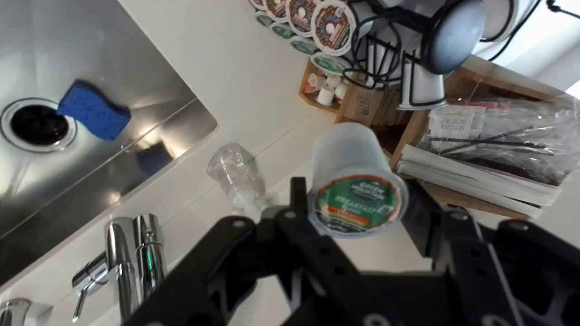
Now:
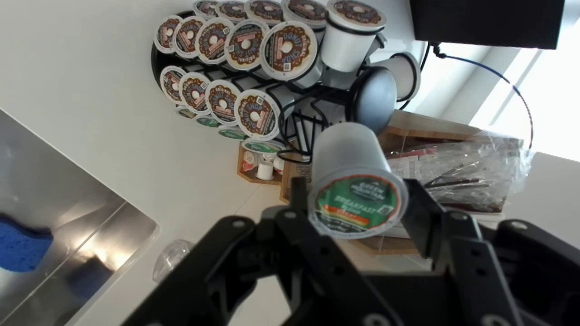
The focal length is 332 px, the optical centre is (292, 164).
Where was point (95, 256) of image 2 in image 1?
[161, 141]
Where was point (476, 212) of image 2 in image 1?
[530, 179]
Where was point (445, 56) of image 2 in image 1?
[558, 10]
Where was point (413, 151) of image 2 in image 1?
[482, 103]
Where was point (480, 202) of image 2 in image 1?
[538, 170]
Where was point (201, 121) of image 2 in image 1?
[276, 30]
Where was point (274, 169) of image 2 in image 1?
[335, 97]
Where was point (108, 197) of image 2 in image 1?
[180, 91]
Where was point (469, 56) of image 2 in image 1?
out of view
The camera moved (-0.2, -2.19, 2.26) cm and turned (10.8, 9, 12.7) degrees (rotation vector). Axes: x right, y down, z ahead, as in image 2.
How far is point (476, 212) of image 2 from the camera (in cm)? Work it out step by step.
In image 1: (530, 179)
Lens distortion: small
With the camera's turn undone = (530, 179) rotated by (-10.8, -9, -12.7) degrees = (465, 195)
Shift in y = 195 − 212 = -17 px
Pixels from centre = 195 − 164 = 31 px
Depth = (focal length × move down − pixels from centre × move ahead) ÷ shift = (332 × (-2.19) − 31 × 2.26) ÷ (-17) = (-727.08 − 70.06) ÷ (-17) = -797.14 ÷ (-17) = 46.9 cm
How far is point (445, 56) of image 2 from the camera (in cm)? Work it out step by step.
In image 1: (558, 10)
Lens distortion: small
With the camera's turn undone = (558, 10) rotated by (-10.8, -9, -12.7) degrees = (440, 51)
Shift in x = 440 − 445 = -5 px, too small to triangulate
Depth ≈ 99.9 cm
